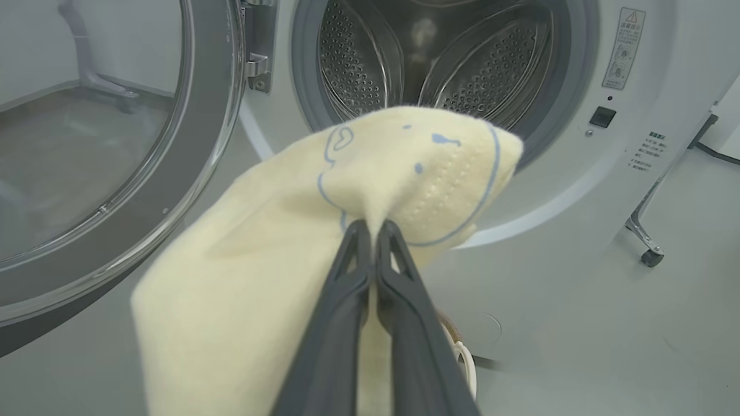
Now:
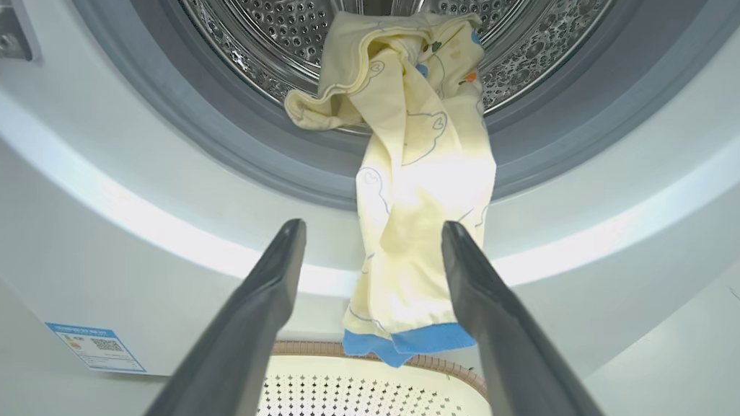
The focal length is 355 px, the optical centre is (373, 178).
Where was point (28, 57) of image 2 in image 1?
[266, 91]
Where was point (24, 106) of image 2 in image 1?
[250, 109]
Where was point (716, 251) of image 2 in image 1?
[573, 250]
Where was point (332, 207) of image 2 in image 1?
hidden
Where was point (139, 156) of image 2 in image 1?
[289, 142]
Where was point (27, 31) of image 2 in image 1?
[270, 81]
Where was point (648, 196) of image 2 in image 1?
[533, 209]
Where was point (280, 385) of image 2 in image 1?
hidden
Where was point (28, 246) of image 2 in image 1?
[212, 178]
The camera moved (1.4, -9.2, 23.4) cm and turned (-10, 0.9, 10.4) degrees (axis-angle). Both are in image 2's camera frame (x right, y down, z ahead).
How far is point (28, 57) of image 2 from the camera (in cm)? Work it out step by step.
In image 1: (266, 91)
Lens distortion: too large to triangulate
Depth by eye: about 17.2 cm
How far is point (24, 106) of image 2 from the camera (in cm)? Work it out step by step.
In image 1: (250, 109)
Lens distortion: too large to triangulate
Depth by eye: about 19.0 cm
